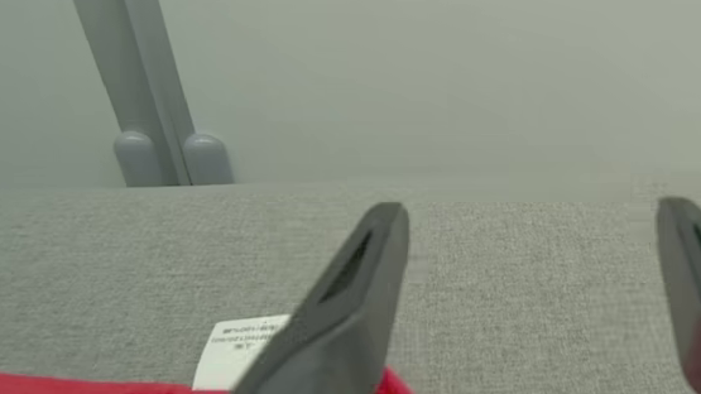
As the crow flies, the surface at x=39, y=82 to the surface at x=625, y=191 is 0.584 meters.
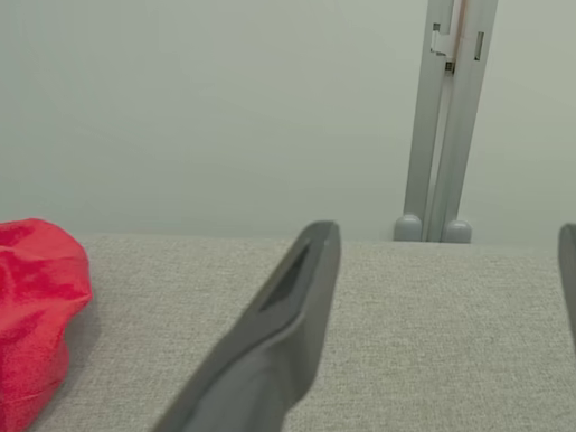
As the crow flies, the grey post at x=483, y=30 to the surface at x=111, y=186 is 0.511 meters.
